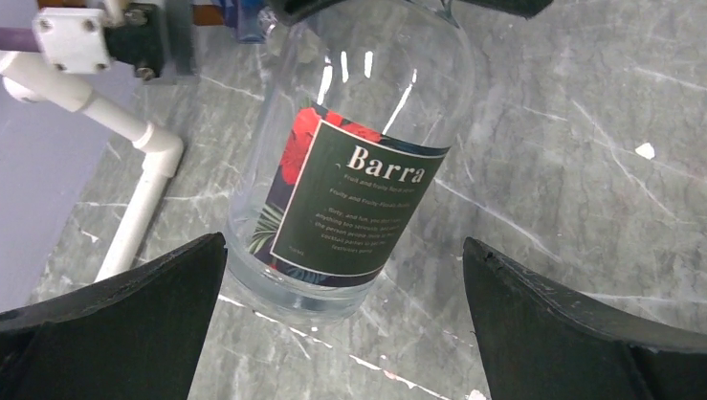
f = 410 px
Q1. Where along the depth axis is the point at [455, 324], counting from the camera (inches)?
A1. 10.1 in

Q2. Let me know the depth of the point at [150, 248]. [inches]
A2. 17.6 in

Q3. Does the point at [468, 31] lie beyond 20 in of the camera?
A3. nope

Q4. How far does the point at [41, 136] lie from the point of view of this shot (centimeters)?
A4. 53.4 cm

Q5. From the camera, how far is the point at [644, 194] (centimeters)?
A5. 22.9 cm

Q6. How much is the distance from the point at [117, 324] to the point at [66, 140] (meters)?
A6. 0.589 m

